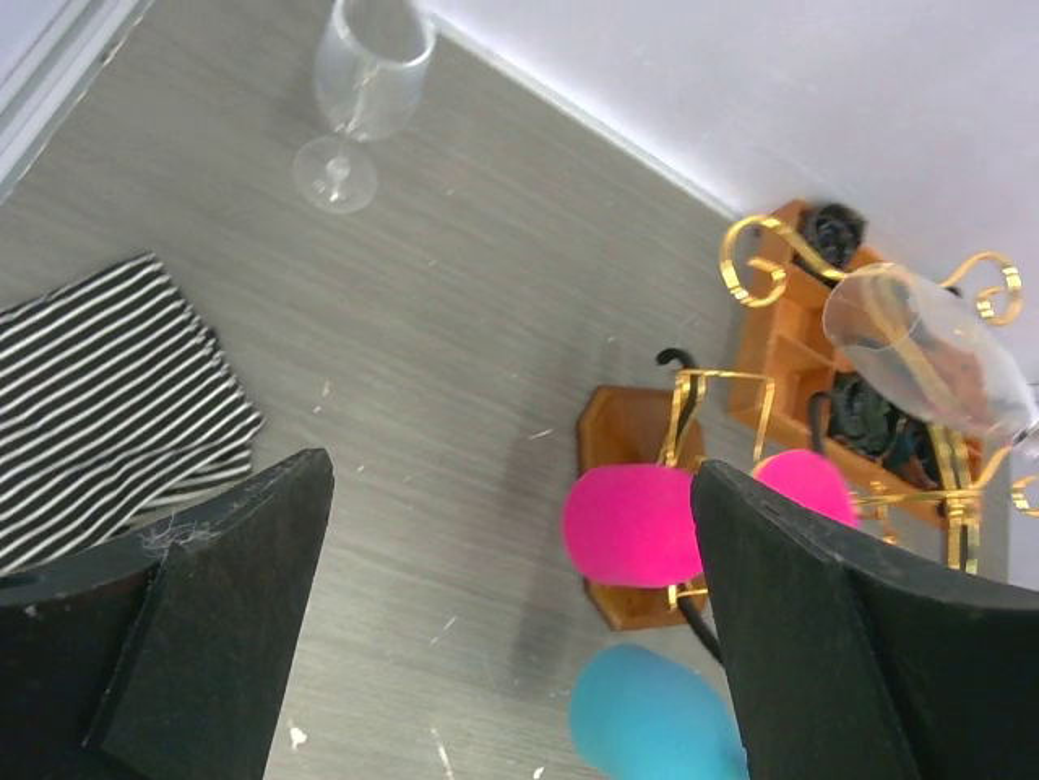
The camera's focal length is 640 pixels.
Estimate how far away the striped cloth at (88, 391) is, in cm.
41.6
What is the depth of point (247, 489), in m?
0.115
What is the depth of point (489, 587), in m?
0.510
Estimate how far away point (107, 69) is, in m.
0.471
